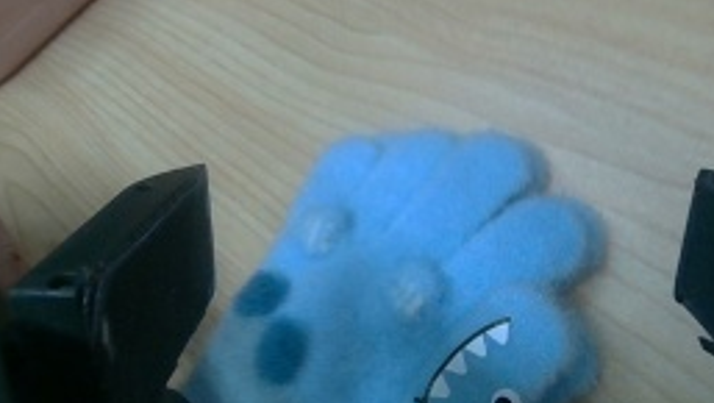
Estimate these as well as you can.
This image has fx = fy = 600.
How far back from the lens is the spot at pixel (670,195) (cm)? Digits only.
14
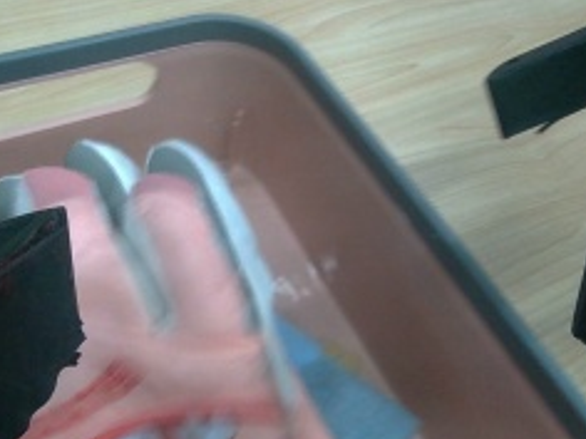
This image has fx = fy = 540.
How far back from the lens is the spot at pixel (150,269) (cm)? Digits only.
14
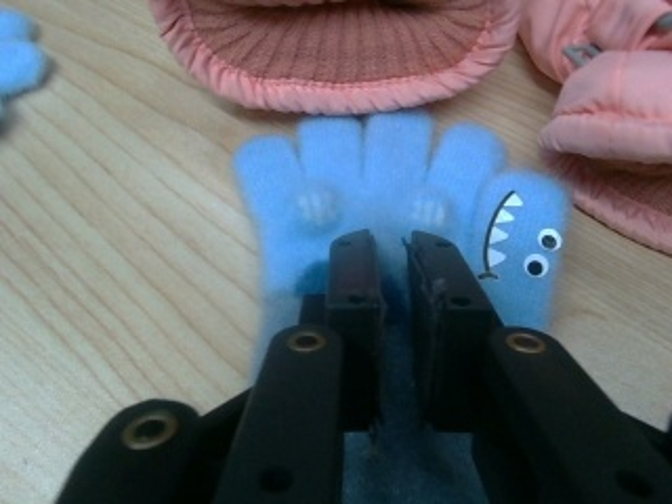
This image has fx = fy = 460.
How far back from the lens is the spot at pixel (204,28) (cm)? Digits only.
12
